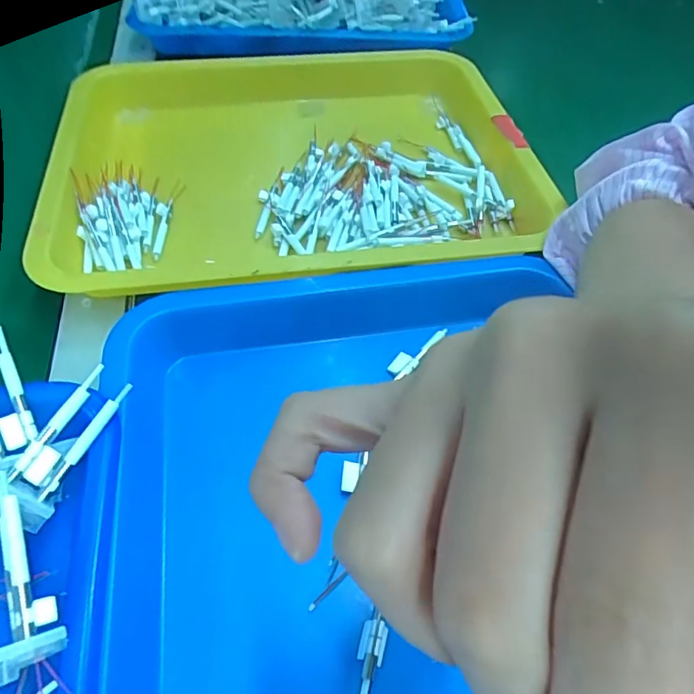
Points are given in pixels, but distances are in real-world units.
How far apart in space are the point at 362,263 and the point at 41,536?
8.03 inches

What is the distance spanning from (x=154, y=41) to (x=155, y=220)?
266 mm

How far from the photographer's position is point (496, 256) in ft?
1.038

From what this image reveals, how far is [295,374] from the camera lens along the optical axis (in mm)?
308

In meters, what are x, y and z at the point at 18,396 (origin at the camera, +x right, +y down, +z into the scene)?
(-0.143, 0.021, 0.230)

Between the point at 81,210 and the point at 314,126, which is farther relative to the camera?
the point at 314,126

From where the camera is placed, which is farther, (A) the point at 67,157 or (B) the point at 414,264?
(A) the point at 67,157

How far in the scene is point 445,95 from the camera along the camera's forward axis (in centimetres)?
47.9

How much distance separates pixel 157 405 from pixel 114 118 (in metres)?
0.293

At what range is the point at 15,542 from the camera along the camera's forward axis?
0.181 metres

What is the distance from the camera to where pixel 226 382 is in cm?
29.3

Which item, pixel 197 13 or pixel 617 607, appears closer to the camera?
pixel 617 607

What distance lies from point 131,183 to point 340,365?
20.1 cm

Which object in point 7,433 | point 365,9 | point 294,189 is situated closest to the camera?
point 7,433

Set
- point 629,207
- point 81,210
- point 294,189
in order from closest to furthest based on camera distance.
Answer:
point 629,207 → point 81,210 → point 294,189

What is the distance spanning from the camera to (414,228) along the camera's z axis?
1.169 feet

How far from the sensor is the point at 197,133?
0.450 meters

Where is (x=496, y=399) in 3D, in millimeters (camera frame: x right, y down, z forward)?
(24, 8, 84)

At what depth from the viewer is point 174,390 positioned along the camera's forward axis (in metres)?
0.280

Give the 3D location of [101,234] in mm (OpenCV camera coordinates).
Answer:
(-155, -71, 335)

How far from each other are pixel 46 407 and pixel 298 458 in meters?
0.172

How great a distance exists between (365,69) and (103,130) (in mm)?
234

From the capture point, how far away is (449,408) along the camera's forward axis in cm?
9.4
